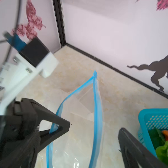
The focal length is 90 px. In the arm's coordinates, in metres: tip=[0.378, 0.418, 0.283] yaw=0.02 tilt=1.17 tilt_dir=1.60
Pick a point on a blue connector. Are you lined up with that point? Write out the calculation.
Blue connector: pixel (18, 42)
Where the gripper would land if lowered vertically: (80, 155)
Offset right in the picture ≈ -0.069 m
Offset up in the picture ≈ 0.084 m
Picture right, in the arm's axes = (cos(yaw), sin(yaw)) = (cos(0.02), sin(0.02)) = (1.000, 0.020)
Picture up, in the arm's axes = (-sin(yaw), cos(yaw)) = (-0.020, 1.000)
Move = offset right × picture right + offset up × picture up = -0.069 × (1.000, 0.020) + 0.084 × (-0.020, 1.000) = (-0.071, 0.083) m
Target = tip + move = (0.378, 0.418) + (-0.071, 0.083) = (0.307, 0.501) m
Distance to move = √((-0.071)² + 0.083²) = 0.109 m
Lined up (within 0.02 m)? 0.109 ≥ 0.02, so no
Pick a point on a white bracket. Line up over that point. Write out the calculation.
White bracket: pixel (16, 78)
Where the gripper would land if lowered vertically: (80, 155)
Offset right in the picture ≈ -0.075 m
Offset up in the picture ≈ 0.056 m
Picture right, in the arm's axes = (cos(yaw), sin(yaw)) = (cos(0.02), sin(0.02)) = (1.000, 0.020)
Picture up, in the arm's axes = (-sin(yaw), cos(yaw)) = (-0.020, 1.000)
Move = offset right × picture right + offset up × picture up = -0.075 × (1.000, 0.020) + 0.056 × (-0.020, 1.000) = (-0.076, 0.054) m
Target = tip + move = (0.378, 0.418) + (-0.076, 0.054) = (0.302, 0.472) m
Distance to move = √((-0.076)² + 0.054²) = 0.093 m
Lined up already (within 0.02 m)? 0.093 ≥ 0.02, so no
